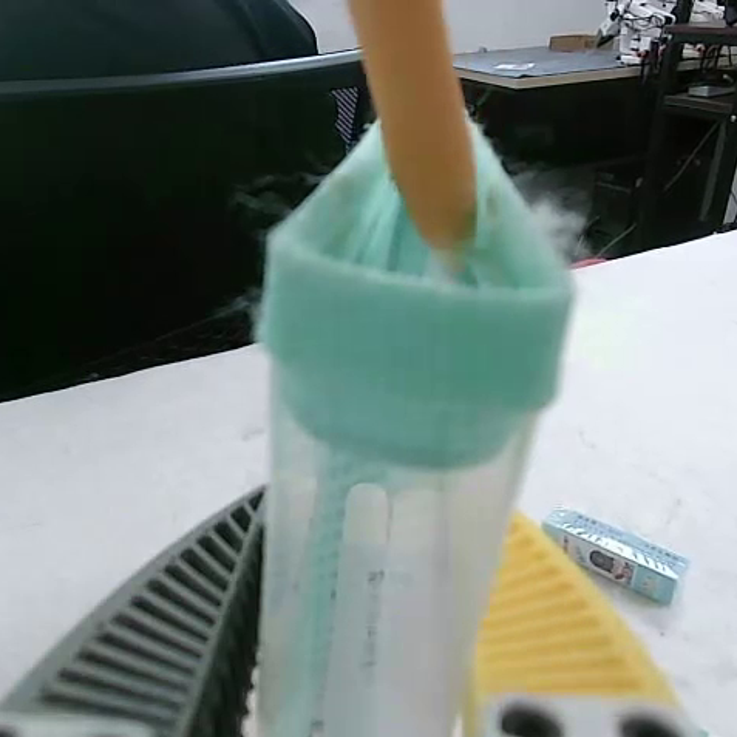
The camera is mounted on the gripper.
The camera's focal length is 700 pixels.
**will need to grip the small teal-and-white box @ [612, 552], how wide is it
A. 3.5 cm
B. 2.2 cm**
B. 2.2 cm

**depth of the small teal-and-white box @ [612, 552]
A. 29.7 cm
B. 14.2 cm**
A. 29.7 cm

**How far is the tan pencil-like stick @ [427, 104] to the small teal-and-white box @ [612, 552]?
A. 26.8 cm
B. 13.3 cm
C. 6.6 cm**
A. 26.8 cm

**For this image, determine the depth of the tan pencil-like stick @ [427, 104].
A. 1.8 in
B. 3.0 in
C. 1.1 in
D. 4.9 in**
B. 3.0 in

